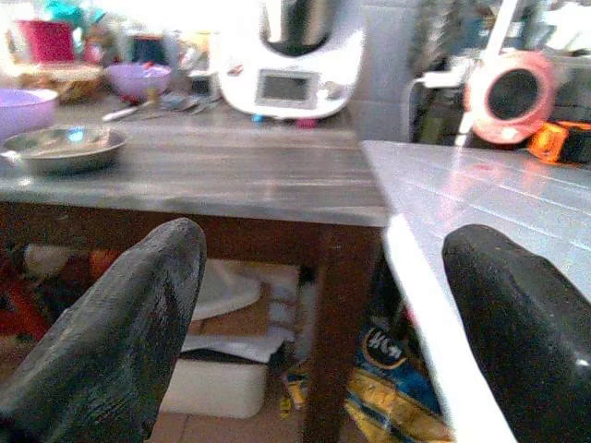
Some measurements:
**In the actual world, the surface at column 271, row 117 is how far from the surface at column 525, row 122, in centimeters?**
46.4 cm.

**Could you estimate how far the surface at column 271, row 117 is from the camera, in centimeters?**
74.7 cm.

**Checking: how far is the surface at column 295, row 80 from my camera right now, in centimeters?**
74.6 cm.

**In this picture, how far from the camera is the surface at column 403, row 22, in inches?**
36.1 in.

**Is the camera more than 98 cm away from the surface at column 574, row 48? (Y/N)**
N.

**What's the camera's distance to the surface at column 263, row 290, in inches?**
37.3 in.

